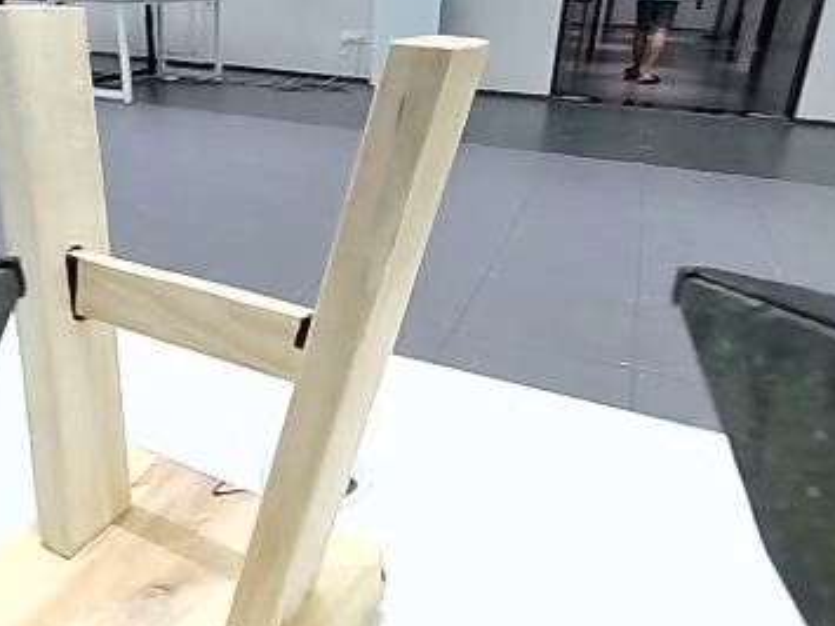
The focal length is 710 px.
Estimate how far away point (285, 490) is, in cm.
23.7
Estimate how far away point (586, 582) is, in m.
0.32
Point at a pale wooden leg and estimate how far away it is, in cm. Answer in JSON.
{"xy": [45, 140], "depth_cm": 26.9}
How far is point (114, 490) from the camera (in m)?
0.31
